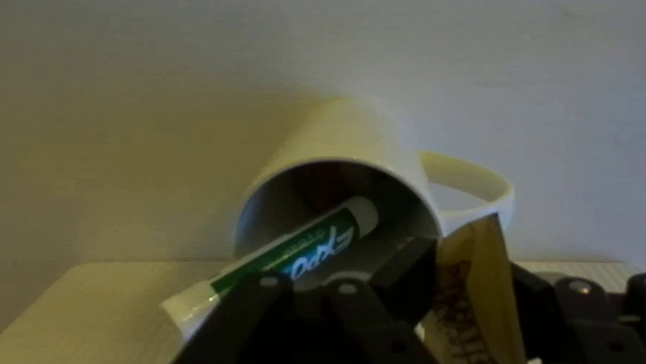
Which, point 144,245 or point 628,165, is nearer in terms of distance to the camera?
point 628,165

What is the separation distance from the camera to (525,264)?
1.007 feet

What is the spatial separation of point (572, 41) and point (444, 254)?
165 mm

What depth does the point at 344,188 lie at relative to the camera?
0.28 metres

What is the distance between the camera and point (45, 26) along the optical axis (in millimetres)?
284

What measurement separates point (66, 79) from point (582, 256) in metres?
0.31

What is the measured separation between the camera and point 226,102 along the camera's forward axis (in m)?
0.29

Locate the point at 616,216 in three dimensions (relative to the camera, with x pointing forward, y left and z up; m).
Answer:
(0.295, -0.167, -0.020)

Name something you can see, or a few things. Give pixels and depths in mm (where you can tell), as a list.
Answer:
- white cup [348,141]
- small yellow-brown packet [476,318]
- marker [274,261]
- handle [481,180]: 279 mm

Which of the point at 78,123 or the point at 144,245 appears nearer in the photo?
the point at 78,123

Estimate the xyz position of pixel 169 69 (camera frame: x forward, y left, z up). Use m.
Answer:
(0.285, 0.081, 0.060)

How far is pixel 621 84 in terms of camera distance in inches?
10.38

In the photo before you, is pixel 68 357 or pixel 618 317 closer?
pixel 618 317

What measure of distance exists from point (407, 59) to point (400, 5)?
27mm

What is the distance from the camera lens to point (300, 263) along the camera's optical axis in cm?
20.8

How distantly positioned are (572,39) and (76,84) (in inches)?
10.27

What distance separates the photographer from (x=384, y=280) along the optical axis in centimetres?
13.1

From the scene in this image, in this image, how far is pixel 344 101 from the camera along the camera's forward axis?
0.28m
